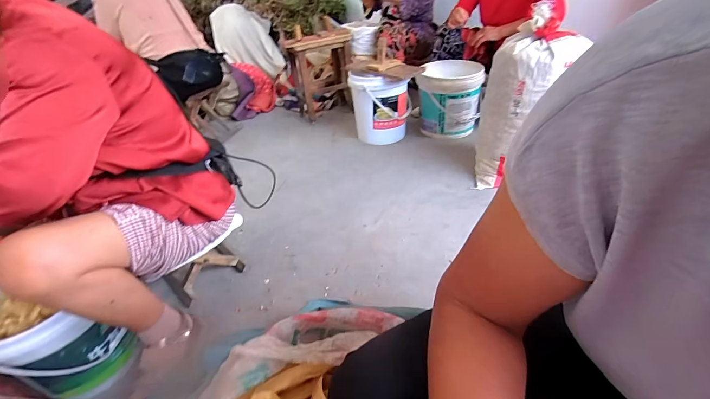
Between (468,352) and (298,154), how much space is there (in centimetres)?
140.6

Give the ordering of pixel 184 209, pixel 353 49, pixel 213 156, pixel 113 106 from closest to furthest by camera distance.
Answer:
1. pixel 113 106
2. pixel 184 209
3. pixel 213 156
4. pixel 353 49

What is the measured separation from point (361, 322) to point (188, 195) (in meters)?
0.49

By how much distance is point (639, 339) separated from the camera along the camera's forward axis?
0.741 feet

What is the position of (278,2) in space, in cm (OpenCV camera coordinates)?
(-57.4, -148.4, 249.1)

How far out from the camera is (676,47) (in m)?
0.16

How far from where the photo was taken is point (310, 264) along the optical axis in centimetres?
104.2

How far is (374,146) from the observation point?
1.66 m

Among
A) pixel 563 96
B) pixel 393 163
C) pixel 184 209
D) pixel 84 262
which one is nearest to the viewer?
pixel 563 96

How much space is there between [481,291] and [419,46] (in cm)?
188.5

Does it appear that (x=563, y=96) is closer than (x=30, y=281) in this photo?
Yes

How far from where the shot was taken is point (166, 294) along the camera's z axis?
3.089 feet

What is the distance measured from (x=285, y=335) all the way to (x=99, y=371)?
0.57 m

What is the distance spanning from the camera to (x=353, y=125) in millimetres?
1953

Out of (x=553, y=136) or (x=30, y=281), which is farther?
(x=30, y=281)

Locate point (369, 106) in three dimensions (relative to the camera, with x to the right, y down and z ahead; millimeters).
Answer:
(69, -433, 1540)

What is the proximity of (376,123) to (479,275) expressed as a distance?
135.4 centimetres

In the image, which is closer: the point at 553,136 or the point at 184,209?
the point at 553,136

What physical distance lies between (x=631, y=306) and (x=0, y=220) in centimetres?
77.9

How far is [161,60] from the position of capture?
1523 mm

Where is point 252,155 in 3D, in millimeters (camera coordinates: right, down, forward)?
(-481, -208, 1555)

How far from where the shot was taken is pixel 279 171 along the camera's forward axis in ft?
4.76

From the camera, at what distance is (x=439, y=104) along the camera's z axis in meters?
1.52
